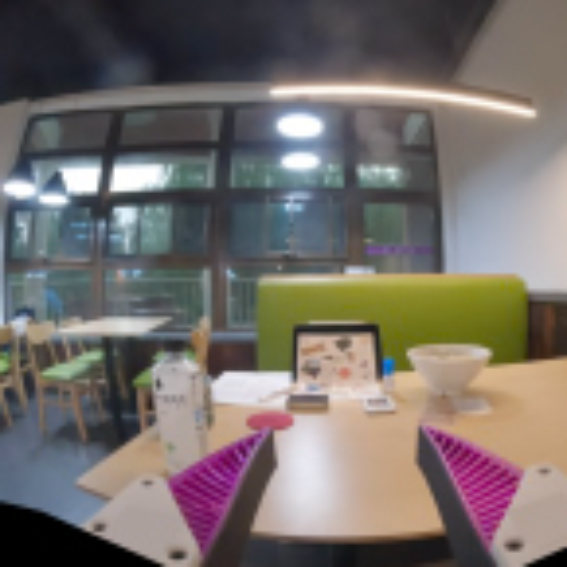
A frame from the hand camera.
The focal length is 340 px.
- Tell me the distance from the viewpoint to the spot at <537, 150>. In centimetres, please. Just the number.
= 124.8
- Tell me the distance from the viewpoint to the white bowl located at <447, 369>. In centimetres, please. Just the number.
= 65.1
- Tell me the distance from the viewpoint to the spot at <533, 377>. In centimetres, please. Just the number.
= 69.9
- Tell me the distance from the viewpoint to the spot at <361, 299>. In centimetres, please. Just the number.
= 149.4
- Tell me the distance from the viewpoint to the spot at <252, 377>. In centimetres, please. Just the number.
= 94.6
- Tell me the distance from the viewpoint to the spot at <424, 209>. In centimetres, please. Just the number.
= 320.8
